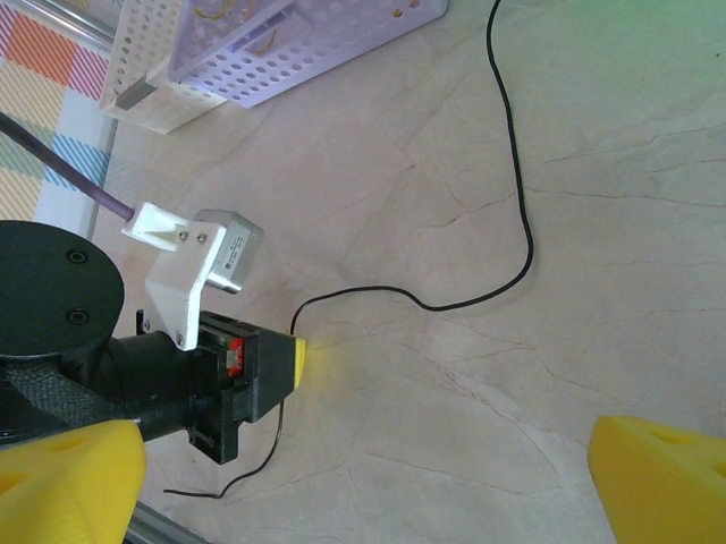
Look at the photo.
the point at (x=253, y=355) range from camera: 9.5 inches
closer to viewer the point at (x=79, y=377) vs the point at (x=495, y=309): the point at (x=79, y=377)
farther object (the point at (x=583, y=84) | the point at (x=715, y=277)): the point at (x=583, y=84)
